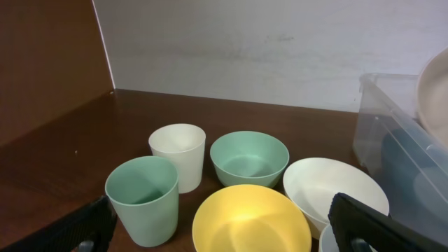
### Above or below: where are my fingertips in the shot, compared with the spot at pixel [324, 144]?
The fingertips appear below the spot at pixel [324, 144] in the shot.

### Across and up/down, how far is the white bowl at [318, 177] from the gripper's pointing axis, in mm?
You'd move 141 millimetres right and 147 millimetres down.

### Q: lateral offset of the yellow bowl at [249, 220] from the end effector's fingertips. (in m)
Roughly 0.032 metres right.

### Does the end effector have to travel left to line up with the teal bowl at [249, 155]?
no

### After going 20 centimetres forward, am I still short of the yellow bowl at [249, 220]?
no

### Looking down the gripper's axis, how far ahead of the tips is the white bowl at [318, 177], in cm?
Estimated 20.3 centimetres.

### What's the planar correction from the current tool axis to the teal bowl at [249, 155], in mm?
Move the gripper 44 millimetres right and 154 millimetres down.

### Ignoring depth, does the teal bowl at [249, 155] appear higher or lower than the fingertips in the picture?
In the picture, the teal bowl at [249, 155] appears higher than the fingertips.

